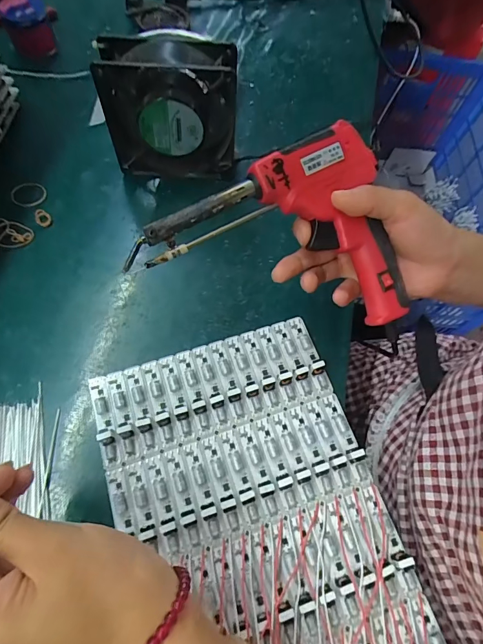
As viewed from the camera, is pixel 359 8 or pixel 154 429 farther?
pixel 359 8

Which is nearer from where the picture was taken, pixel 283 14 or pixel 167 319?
pixel 167 319

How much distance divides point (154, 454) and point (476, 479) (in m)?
0.220

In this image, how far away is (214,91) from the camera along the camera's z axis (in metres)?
0.331

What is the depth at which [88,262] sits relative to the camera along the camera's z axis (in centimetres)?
37.6

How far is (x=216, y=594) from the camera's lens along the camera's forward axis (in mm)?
264

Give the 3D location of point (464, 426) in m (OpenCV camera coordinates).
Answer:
(0.146, 0.068, 0.254)

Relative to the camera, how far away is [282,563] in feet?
0.900

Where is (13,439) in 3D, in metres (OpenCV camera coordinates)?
(-0.174, 0.090, 0.296)

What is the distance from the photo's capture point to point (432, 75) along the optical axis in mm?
1068

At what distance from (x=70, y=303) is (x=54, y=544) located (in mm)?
220

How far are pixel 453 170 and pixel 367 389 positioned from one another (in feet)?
3.615

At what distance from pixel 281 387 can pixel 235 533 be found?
0.379 ft

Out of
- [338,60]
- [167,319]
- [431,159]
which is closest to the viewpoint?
[167,319]

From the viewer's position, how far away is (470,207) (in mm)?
1082

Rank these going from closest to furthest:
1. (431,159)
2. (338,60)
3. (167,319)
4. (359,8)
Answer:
(167,319)
(338,60)
(359,8)
(431,159)

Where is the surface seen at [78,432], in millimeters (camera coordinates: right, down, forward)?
(-130, 88, 308)

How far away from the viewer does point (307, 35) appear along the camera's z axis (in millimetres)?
516

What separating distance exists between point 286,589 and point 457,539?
11.8 cm

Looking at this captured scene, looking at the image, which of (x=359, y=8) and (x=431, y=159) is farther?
(x=431, y=159)

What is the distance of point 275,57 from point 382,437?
47.2cm

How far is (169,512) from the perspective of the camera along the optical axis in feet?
0.941

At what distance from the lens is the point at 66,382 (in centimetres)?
32.2
